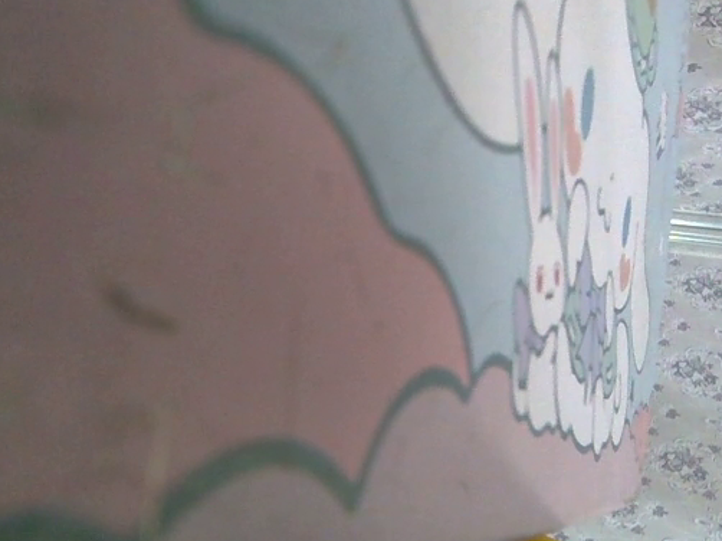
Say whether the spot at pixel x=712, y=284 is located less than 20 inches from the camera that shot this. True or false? False.
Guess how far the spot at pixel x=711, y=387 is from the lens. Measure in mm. Estimated at 687 millimeters.
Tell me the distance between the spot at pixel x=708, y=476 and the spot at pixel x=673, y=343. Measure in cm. Best guess: 16 centimeters.
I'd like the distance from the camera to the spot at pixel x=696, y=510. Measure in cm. Its depth is about 63 centimeters.
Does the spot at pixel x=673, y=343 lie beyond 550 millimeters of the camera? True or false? True.
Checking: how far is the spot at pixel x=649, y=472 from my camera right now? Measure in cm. Close to 66 centimeters.
